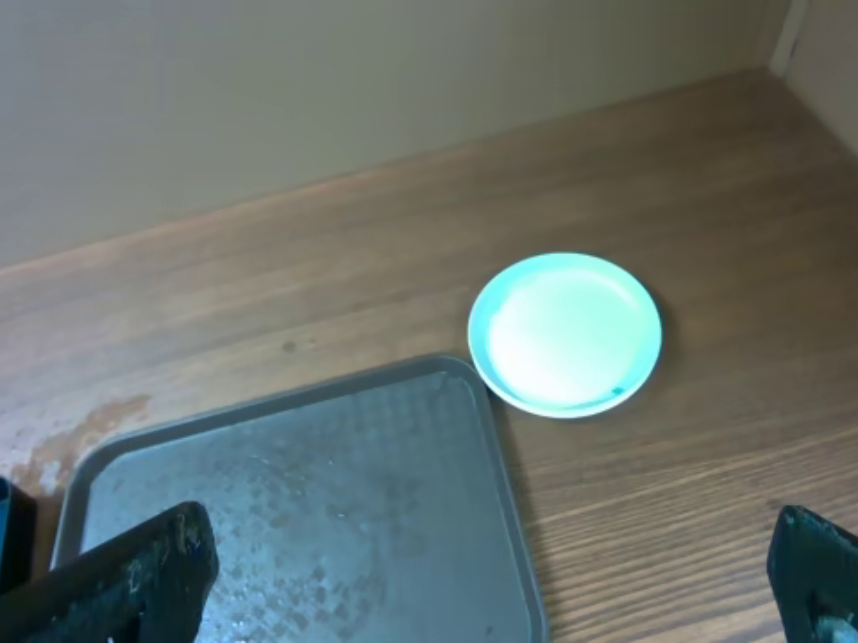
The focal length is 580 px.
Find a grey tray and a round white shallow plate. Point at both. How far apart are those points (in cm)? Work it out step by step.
Grey tray: at (344, 474), depth ≈ 53.3 cm
Round white shallow plate: at (562, 318), depth ≈ 59.6 cm
Difference in the image plane ≈ 25.2 cm
Depth difference = 59.6 − 53.3 = 6.3 cm
Straight-line distance = √(difference in the image plane² + depth difference²) = √(25.2² + 6.3²) = 26.0 cm
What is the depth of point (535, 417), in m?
0.545
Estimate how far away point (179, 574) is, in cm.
8.5
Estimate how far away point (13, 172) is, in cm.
65.1
